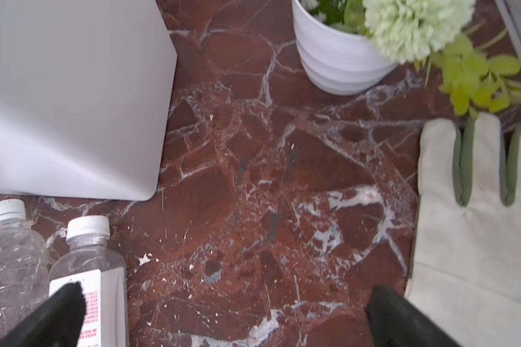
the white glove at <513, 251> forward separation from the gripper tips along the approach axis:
109 mm
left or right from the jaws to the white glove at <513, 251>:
right
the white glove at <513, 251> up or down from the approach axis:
down
